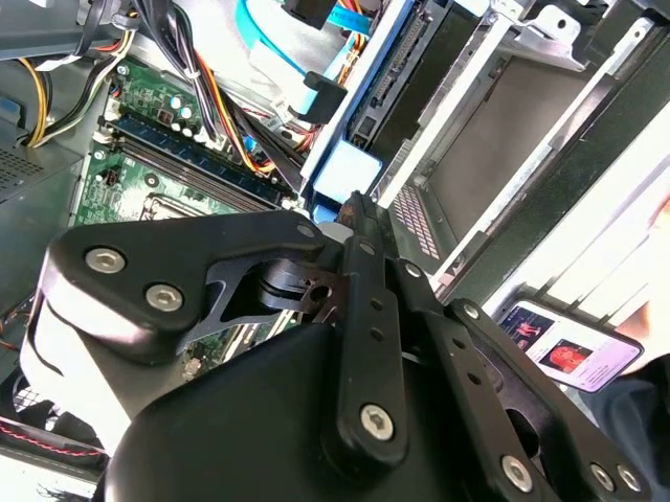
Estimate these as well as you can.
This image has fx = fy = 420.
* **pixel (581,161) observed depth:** 162 millimeters
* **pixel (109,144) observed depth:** 314 millimeters
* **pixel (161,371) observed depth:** 70 millimeters
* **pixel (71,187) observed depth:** 345 millimeters
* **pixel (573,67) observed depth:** 171 millimeters
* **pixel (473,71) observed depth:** 166 millimeters
